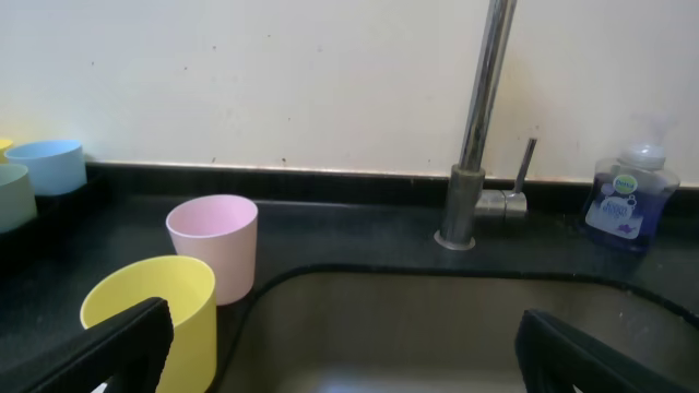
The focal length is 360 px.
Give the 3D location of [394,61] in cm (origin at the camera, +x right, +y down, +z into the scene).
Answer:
(5.8, -16.9, 43.7)

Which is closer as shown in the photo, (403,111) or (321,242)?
(321,242)

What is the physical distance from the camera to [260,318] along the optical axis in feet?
1.080

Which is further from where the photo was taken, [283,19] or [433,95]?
[433,95]

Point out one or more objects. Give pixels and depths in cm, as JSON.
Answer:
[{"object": "soap bottle", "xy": [626, 202], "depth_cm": 43.2}, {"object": "faucet", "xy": [481, 121], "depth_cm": 36.4}]

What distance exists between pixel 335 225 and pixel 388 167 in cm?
11.1

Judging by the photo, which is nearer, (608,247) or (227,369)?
(227,369)

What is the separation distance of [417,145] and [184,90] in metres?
0.313

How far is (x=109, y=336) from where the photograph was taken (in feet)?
0.243

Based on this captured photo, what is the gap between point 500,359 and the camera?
319 millimetres

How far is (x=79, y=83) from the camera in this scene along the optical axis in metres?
0.460

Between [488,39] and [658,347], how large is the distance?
33.3 cm

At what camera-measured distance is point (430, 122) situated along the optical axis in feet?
1.534

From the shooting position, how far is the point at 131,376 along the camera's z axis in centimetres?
8.3

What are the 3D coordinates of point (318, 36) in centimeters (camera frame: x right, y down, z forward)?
(-3.5, -19.6, 42.7)

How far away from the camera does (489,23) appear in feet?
1.093

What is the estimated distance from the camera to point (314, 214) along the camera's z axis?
0.484m

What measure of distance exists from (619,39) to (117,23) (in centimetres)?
60.8
